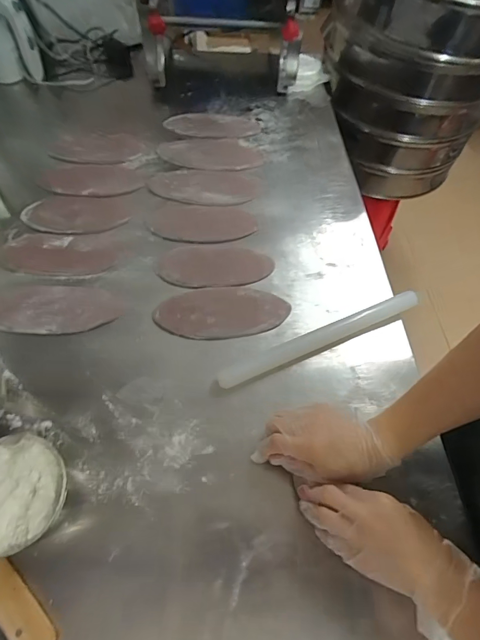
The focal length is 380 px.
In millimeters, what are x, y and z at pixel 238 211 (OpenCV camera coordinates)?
(-3, -195, 682)

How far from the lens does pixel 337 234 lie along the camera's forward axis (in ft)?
2.18

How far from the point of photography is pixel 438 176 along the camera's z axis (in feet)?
3.83

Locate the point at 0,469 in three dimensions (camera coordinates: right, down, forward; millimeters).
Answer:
(-250, 156, 397)

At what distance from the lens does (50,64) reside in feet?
2.93

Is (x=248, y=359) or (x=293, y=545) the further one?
(x=248, y=359)

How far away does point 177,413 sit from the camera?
479 mm

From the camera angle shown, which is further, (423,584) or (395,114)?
(395,114)

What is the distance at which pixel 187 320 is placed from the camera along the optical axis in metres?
0.55

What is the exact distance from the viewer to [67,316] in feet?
1.77

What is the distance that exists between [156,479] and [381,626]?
27.3 cm

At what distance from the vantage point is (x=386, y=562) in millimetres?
353

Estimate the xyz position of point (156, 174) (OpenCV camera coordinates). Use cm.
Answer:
(-15.7, -27.4, 71.7)

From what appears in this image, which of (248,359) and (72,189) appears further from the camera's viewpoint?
(72,189)

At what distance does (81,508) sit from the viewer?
41.7 centimetres

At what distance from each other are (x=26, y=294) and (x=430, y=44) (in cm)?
104.0

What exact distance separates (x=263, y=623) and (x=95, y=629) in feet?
0.53

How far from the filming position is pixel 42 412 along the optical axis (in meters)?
0.47

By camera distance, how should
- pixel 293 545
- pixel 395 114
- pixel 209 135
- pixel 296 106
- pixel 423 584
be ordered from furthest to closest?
1. pixel 395 114
2. pixel 296 106
3. pixel 209 135
4. pixel 293 545
5. pixel 423 584

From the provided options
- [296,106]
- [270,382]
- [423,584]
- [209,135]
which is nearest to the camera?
[423,584]

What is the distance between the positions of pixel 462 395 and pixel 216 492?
278 millimetres

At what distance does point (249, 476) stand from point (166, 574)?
0.13 metres

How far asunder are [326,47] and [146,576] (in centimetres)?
124.7
